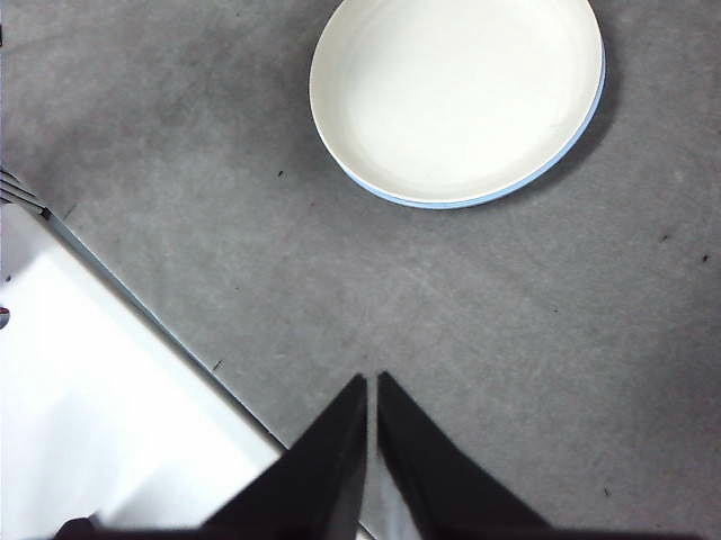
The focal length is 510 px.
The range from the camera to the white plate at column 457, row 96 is 0.374 m.
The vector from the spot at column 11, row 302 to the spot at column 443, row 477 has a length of 0.492 m.
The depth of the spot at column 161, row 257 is 0.419 m.
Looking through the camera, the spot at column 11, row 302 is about 0.447 m away.
